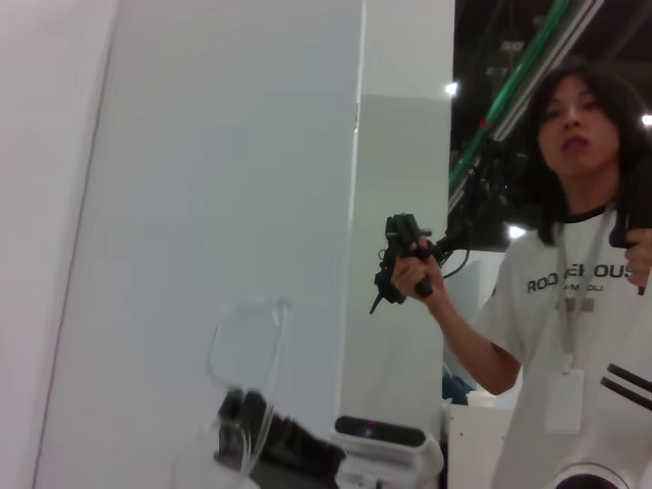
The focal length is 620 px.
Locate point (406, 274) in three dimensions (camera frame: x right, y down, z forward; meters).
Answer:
(0.154, 0.048, 1.090)

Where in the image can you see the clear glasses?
(247, 345)

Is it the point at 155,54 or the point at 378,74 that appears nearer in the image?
the point at 155,54

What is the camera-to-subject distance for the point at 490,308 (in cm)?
118.9

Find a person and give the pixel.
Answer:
[571,305]

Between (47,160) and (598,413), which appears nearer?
(47,160)

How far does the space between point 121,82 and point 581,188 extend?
782mm

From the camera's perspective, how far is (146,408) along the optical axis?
0.829 meters

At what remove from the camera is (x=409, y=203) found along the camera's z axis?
2.116m

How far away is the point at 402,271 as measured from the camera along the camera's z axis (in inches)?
43.13

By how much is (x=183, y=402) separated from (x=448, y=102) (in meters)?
1.657

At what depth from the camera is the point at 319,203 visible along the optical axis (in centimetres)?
89.9

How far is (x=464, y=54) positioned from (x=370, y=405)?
166.90 inches

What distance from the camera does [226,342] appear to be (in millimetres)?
848

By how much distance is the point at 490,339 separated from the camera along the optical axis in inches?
45.53

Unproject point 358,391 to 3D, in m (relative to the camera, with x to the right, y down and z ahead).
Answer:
(0.124, 0.466, 2.006)

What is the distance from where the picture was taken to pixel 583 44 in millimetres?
4664

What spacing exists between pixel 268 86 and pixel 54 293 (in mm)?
426
